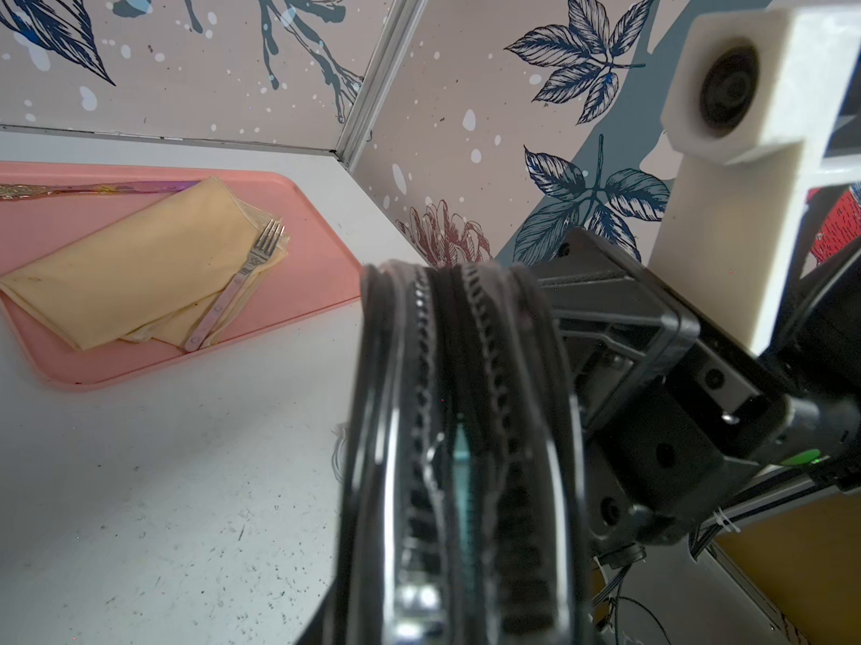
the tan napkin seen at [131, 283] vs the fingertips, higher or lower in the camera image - Higher.
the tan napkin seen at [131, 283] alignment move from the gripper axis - Left by 31.8 centimetres, down by 5.0 centimetres.
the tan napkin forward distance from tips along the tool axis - 27.8 centimetres.
